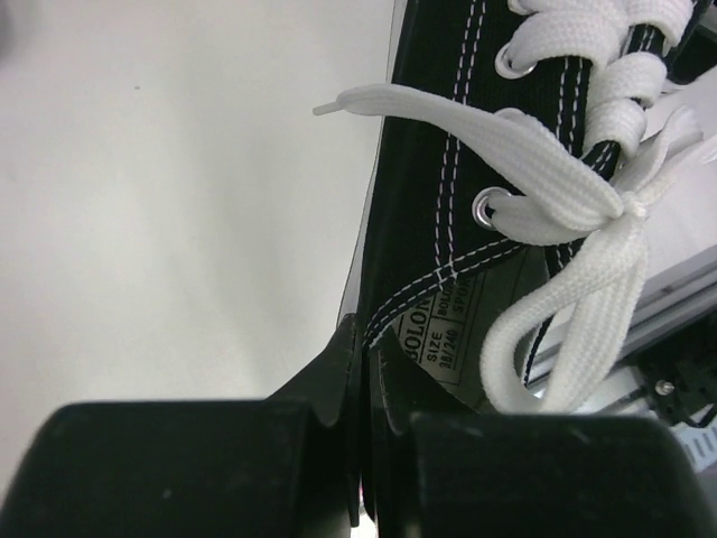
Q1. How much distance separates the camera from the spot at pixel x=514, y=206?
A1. Roughly 10.7 cm.

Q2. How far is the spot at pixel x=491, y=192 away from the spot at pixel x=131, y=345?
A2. Roughly 29.6 cm.

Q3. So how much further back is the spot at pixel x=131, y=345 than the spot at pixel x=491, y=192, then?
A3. Roughly 20.2 cm.

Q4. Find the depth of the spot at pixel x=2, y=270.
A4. Roughly 30.8 cm.

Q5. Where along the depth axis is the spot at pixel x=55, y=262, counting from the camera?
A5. Roughly 31.4 cm.

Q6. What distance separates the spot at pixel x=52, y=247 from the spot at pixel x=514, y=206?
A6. Roughly 33.6 cm.

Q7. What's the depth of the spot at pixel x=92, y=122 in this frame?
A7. Roughly 33.1 cm.

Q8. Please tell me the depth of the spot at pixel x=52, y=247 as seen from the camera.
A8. Roughly 31.5 cm.

